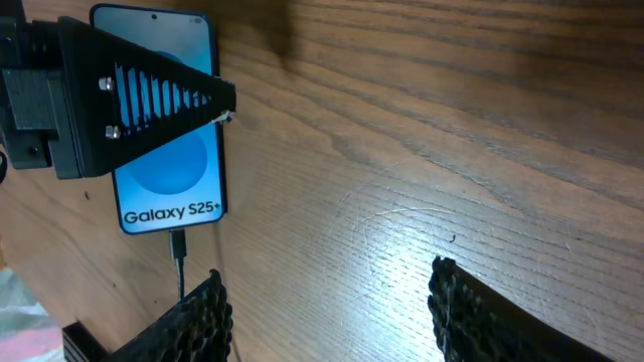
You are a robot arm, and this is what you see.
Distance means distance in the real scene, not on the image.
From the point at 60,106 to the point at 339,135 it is 136 mm.
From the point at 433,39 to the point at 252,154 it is 144 mm.
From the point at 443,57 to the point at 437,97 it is 19 mm.
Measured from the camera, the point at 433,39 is 163 mm away.
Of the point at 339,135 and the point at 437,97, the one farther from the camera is the point at 339,135.
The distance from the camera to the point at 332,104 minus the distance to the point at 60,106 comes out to 71 mm.
